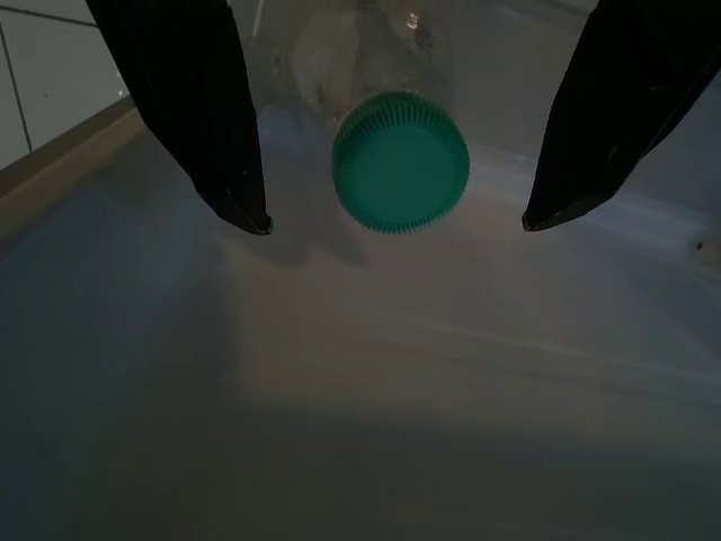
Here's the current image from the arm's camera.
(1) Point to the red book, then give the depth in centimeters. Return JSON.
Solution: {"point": null, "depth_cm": null}
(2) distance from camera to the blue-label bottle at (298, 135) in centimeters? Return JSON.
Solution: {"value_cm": null}
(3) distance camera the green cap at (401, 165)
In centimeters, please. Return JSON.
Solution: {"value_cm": 9.0}
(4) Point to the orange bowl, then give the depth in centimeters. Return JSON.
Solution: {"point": null, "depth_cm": null}
